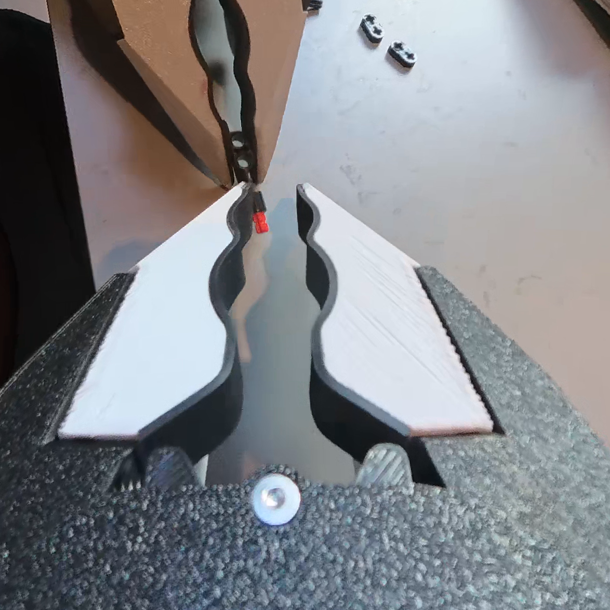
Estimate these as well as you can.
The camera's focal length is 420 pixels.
Q: Is the point at [233, 412] nearer than 20 cm to the camera or not? Answer yes or no.
A: Yes.
Q: How far off is the point at [213, 304] from whoever took this picture?
A: 8.7 cm.
Q: For this image, is the camera closer to the point at [70, 236] or not, when compared with the point at [400, 257]? Answer yes or no.
A: No.
Q: Report the depth value at the point at [393, 295].
A: 9.1 cm.
Q: What's the camera depth reading for the point at [205, 321]?
A: The camera is 8.3 cm from the point at [205, 321].
Q: distance from the point at [233, 412] to the point at [213, 304]?
A: Around 2.2 cm.
Q: Can you tell how far the point at [196, 231] is from the camera?
A: Looks like 10.5 cm.
Q: Straight-line distance, the point at [70, 236] to the point at [196, 231]?
A: Close to 17.9 cm.
